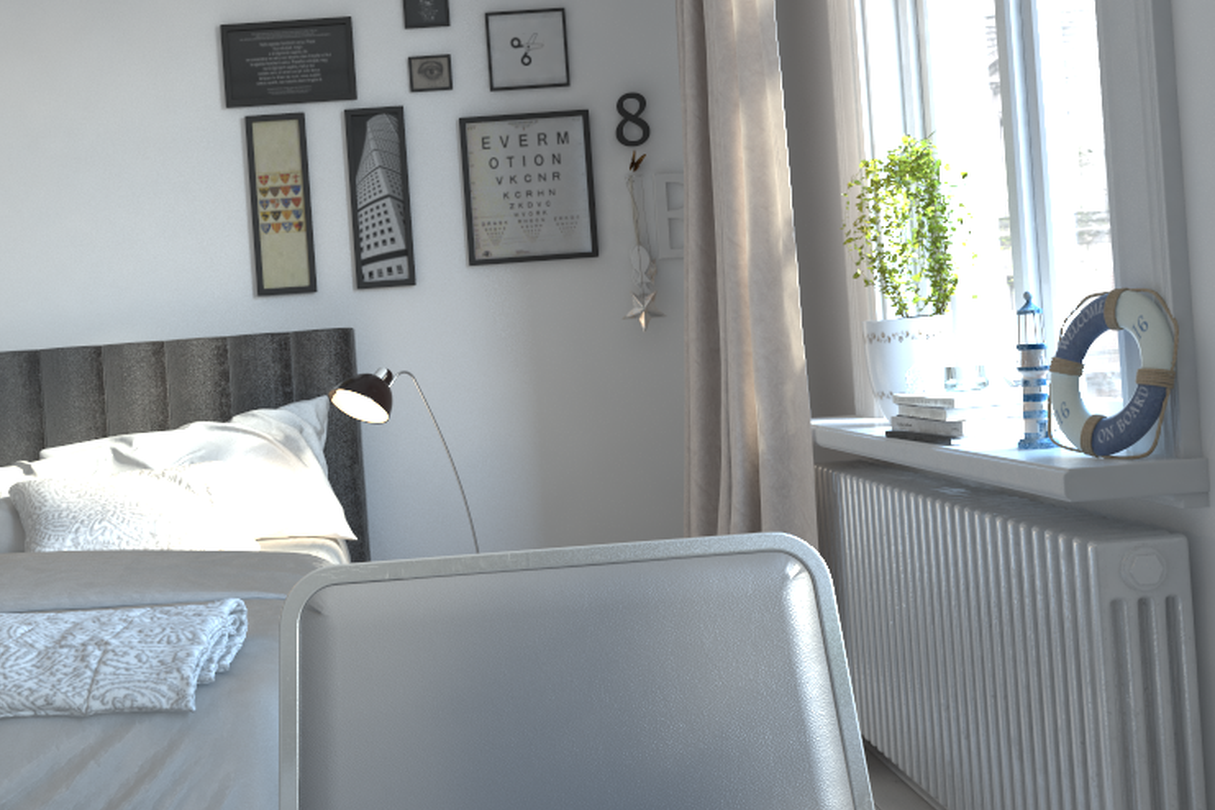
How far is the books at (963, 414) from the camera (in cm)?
245.7
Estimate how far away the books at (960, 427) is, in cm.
246.6
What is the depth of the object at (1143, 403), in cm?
196.2
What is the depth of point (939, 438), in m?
2.446
